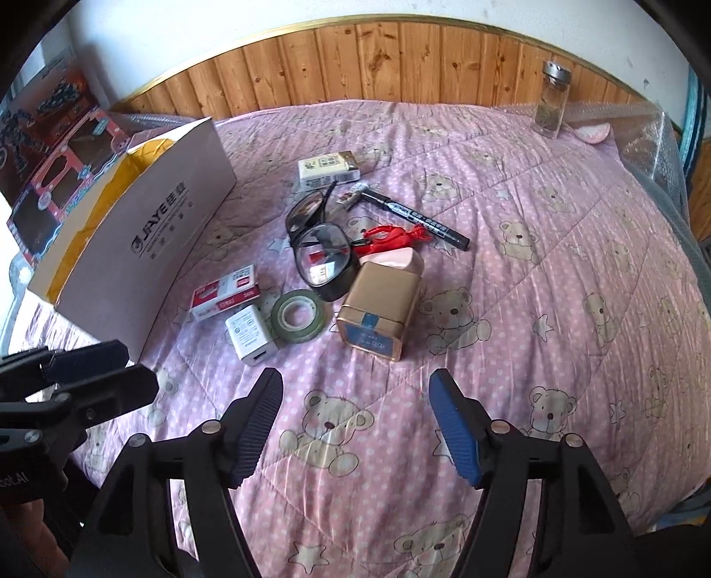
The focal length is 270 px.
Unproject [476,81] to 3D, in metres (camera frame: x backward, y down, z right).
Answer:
(-0.432, -0.509, 0.280)

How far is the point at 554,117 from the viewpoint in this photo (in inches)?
14.84

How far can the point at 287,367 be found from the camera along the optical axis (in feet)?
0.690

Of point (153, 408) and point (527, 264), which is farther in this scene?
point (527, 264)

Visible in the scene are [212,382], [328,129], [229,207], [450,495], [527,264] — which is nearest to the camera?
[450,495]

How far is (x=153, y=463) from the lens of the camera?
2.16 inches

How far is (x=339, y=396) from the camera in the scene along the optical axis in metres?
0.195

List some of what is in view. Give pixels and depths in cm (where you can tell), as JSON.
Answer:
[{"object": "toy box", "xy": [49, 143]}, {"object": "gold tin", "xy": [378, 306], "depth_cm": 18.3}]

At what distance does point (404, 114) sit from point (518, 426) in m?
0.564

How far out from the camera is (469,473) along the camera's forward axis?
6.4cm

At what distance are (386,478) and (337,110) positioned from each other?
0.636m

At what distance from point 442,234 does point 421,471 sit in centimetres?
21.3

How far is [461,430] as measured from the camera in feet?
0.251

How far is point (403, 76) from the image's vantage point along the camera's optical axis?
46.3cm

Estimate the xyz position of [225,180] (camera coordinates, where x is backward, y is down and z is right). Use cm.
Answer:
(-34.1, -17.7, -19.0)

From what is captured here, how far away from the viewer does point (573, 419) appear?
0.156 m

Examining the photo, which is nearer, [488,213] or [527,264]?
[527,264]

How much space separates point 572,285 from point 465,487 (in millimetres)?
223
